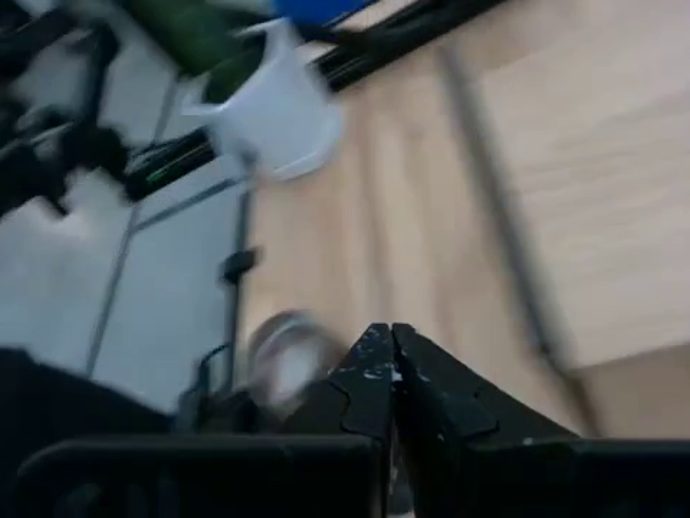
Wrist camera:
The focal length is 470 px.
Q1. Pixel (516,383) or pixel (339,370): which one is nearer the camera?
A1. pixel (339,370)

Q2. Which is farther away in this picture, pixel (334,87) or pixel (434,84)?
A2. pixel (334,87)

Q3. Give me the depth of pixel (270,239).
A3. 57.2 centimetres

Q4. What's the camera depth reading for pixel (574,143)?
A4. 24.1 centimetres

Q5. What's the camera depth reading for pixel (275,261)?
A5. 54.7 centimetres

Q6. What is the Euclidean distance between pixel (574,143) and pixel (270,239)?
A6. 39.4 centimetres

